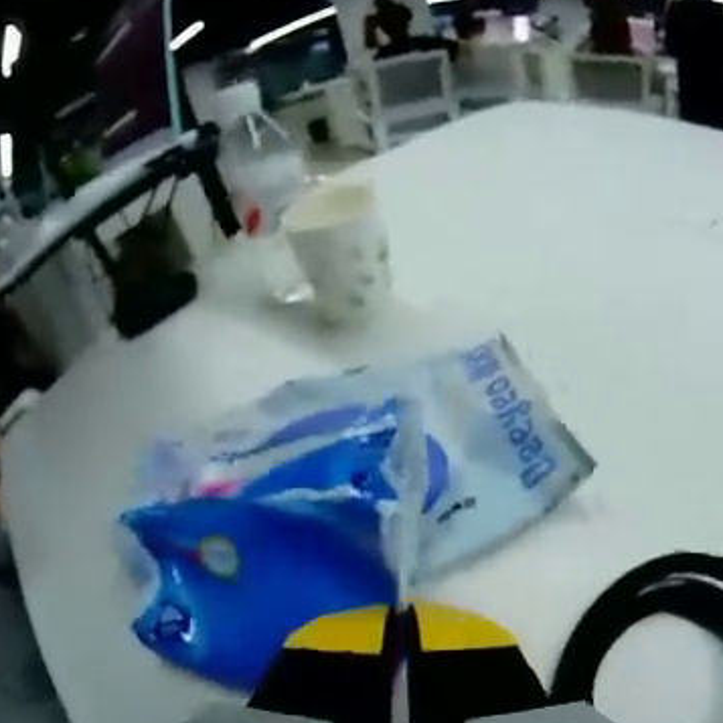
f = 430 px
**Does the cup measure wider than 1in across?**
Yep

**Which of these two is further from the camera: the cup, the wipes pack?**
cup

